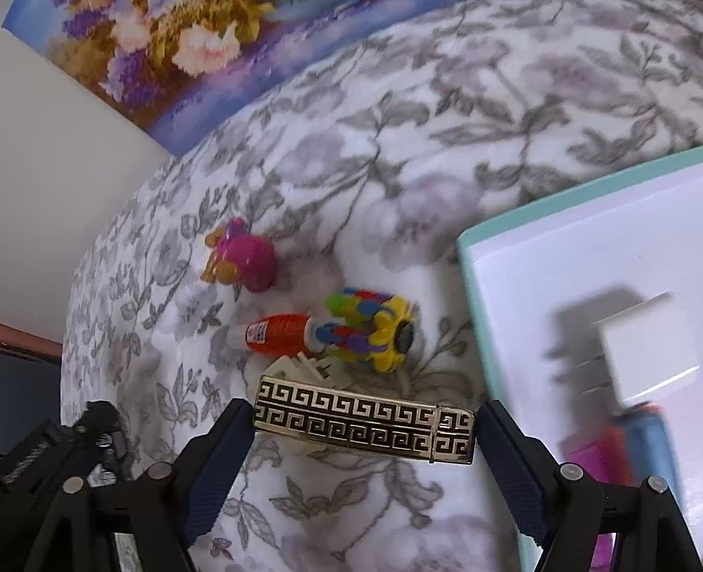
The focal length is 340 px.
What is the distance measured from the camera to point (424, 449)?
0.101 meters

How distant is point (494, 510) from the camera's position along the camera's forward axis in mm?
126

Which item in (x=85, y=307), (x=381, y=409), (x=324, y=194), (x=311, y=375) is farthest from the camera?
(x=85, y=307)

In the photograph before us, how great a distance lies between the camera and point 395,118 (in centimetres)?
22.4

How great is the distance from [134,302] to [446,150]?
381mm

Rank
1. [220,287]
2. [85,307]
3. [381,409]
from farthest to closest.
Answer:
[85,307]
[220,287]
[381,409]

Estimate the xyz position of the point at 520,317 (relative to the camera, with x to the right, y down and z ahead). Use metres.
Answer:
(0.082, 0.014, 0.148)

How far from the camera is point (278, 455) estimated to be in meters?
0.194

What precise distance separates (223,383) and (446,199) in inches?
8.06

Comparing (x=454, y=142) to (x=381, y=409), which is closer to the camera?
(x=381, y=409)

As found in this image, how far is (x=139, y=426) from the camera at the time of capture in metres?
0.283

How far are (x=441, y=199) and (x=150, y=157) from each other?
486mm

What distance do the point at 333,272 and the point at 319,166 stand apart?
0.089 m

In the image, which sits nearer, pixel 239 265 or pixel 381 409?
pixel 381 409

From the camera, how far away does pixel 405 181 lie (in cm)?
20.1

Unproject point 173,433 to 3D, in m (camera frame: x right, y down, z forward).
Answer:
(-0.165, 0.131, 0.253)

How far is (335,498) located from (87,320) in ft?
1.801

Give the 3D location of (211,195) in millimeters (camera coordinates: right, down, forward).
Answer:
(-147, -97, 321)

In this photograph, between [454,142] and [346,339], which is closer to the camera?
[346,339]

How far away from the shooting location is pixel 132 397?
30.0 centimetres

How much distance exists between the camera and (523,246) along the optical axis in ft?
0.511

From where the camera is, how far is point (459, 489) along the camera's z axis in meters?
0.138

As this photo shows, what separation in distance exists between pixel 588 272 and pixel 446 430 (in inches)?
4.25
